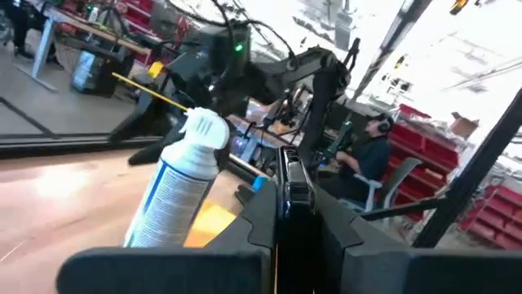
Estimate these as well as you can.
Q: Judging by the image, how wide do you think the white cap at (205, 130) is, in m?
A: 0.049 m
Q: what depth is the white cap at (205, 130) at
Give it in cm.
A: 28.9 cm
